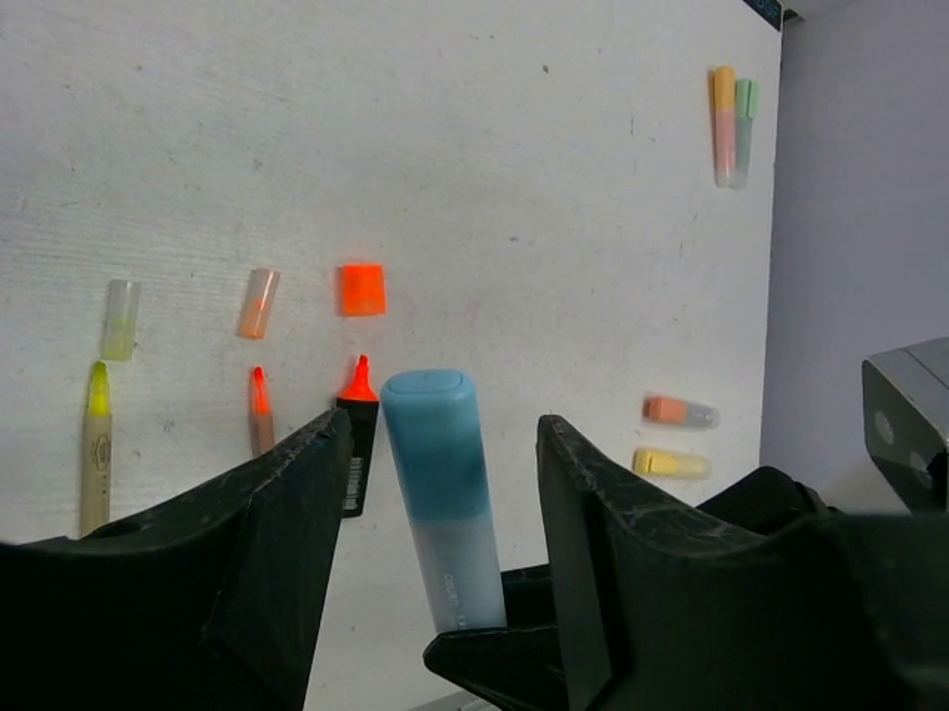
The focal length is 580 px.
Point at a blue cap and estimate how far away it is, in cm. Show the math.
Location: (430, 406)
Edge pixels: (394, 451), (481, 439)
Size in pixels = √((481 - 394)² + (451 - 439)²) = 88 px
True size ≈ 2.2 cm
Distance from the camera = focal length × true size / size in pixels = 580 × 2.2 / 88 = 14.5 cm
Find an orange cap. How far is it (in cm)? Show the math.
Location: (364, 280)
Edge pixels: (364, 264), (364, 314)
Size in pixels = 314 - 264 = 50 px
True size ≈ 3.1 cm
Distance from the camera = focal length × true size / size in pixels = 580 × 3.1 / 50 = 36.0 cm
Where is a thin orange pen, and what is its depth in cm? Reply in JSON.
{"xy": [261, 418], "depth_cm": 32.4}
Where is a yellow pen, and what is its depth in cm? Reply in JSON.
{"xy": [97, 437], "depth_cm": 27.5}
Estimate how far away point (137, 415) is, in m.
0.294
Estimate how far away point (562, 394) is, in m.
0.483
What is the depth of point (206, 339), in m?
0.313
